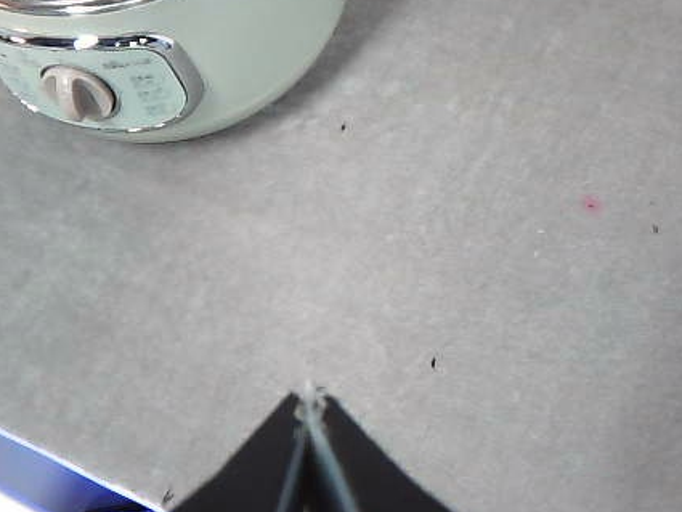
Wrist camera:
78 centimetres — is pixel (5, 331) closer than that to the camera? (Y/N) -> Y
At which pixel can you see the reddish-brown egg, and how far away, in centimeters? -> The camera can't see the reddish-brown egg from here.
